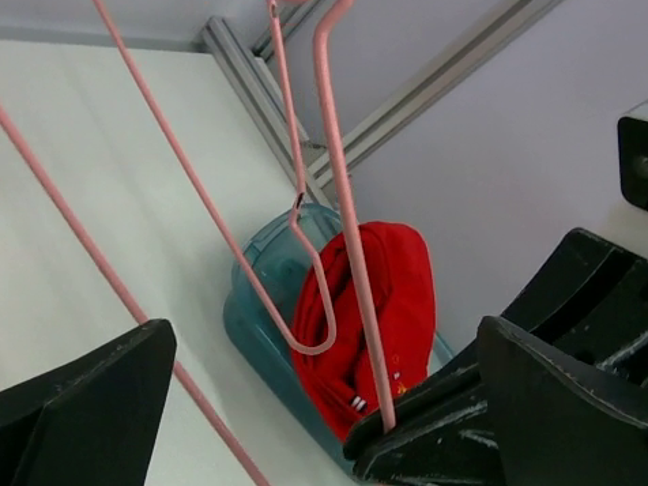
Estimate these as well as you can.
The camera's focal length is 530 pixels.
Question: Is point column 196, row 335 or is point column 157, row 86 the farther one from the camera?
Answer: Ranking point column 196, row 335 and point column 157, row 86 by depth, the farther comes out as point column 157, row 86.

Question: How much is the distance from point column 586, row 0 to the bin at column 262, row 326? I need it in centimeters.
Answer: A string stretched from point column 586, row 0 to the bin at column 262, row 326 would measure 57.2cm.

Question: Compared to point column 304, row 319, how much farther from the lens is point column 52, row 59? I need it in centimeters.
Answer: In this image, point column 52, row 59 is behind point column 304, row 319 by roughly 8.9cm.

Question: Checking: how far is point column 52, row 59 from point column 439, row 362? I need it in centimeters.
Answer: The distance separating point column 52, row 59 and point column 439, row 362 is roughly 64.0cm.

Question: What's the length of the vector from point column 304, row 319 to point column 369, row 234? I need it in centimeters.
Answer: Between point column 304, row 319 and point column 369, row 234, the distance is 10.9cm.

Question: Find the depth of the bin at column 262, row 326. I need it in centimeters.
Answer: The depth of the bin at column 262, row 326 is 55.5cm.

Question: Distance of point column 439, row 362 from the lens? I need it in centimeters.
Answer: Seen from the camera, point column 439, row 362 lies at a depth of 76.3cm.

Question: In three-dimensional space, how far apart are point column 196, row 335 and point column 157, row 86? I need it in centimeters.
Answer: Between point column 196, row 335 and point column 157, row 86, the distance is 36.0cm.

